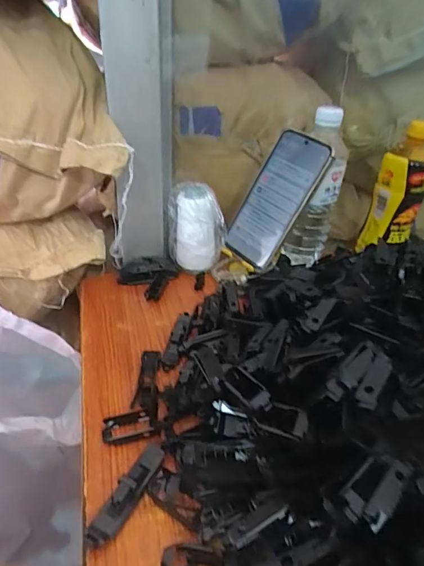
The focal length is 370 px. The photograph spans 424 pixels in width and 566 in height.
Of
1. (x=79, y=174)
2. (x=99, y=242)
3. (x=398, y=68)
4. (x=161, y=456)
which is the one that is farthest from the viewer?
(x=398, y=68)

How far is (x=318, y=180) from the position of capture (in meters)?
0.433

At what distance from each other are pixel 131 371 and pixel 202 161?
12.29 inches

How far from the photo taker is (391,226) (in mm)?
537

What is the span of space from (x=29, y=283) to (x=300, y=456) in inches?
15.73

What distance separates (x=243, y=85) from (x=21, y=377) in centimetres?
53.1

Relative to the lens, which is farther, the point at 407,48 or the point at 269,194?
the point at 407,48

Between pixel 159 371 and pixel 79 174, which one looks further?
pixel 79 174

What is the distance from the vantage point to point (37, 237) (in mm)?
503

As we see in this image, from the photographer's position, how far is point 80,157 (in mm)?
383

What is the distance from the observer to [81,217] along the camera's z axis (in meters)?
0.534

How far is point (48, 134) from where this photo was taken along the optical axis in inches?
15.96

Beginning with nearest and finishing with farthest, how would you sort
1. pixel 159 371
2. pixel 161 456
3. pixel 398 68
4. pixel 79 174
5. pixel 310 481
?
pixel 310 481
pixel 161 456
pixel 159 371
pixel 79 174
pixel 398 68

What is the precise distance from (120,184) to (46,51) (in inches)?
6.75

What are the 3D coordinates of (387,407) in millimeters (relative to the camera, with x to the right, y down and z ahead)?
(118, 84, 252)

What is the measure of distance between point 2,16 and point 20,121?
5.88 inches

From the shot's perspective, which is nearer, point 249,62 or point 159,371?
point 159,371

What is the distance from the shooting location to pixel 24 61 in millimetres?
399

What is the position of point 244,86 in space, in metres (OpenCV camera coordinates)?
(0.044, -0.270, 0.514)

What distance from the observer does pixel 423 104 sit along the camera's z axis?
580 millimetres

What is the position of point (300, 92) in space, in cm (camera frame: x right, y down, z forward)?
(13.7, -29.5, 58.0)

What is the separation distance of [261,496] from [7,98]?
1.406 ft

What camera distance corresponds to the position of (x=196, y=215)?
482mm
